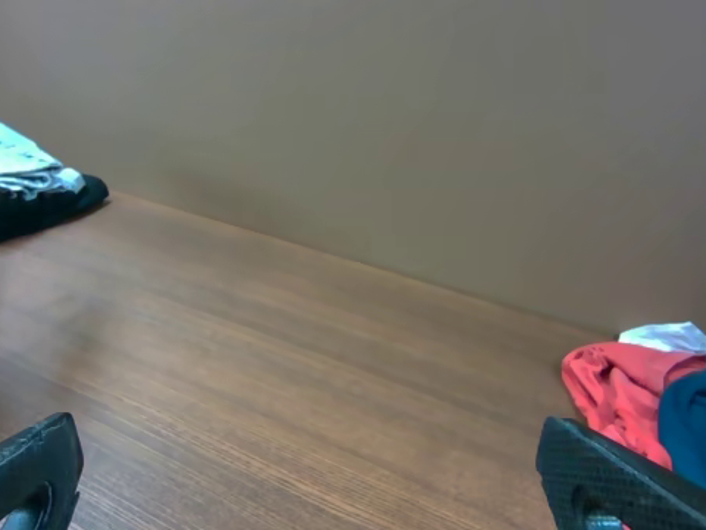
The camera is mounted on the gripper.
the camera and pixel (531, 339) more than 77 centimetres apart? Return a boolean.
false

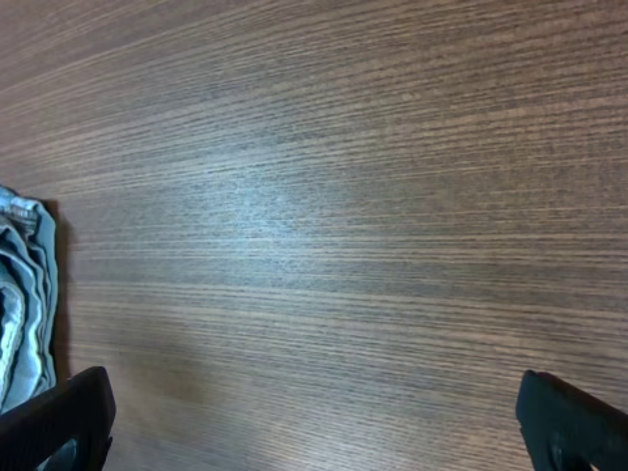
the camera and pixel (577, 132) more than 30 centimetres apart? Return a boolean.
false

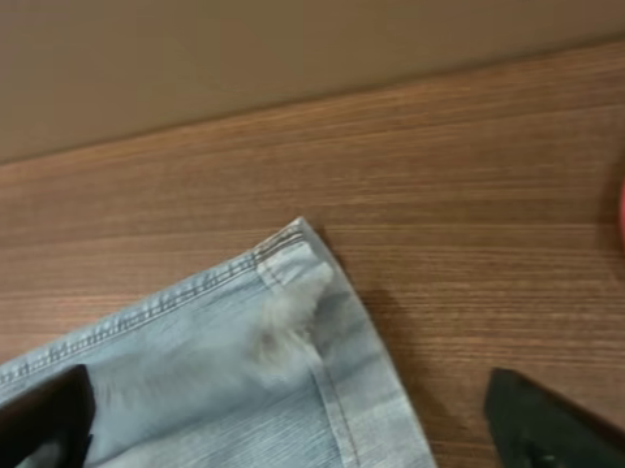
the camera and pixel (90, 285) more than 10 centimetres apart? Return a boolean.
true

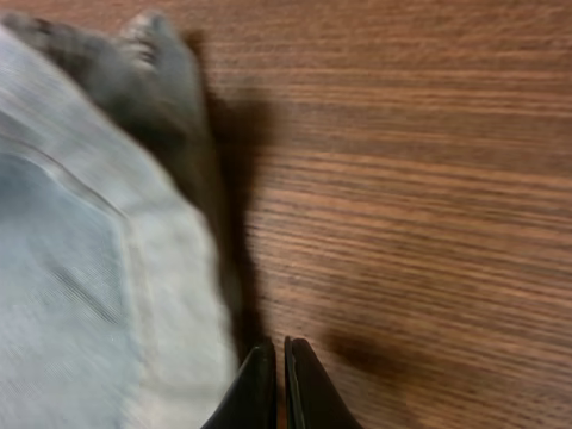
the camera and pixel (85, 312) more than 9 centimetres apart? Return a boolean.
true

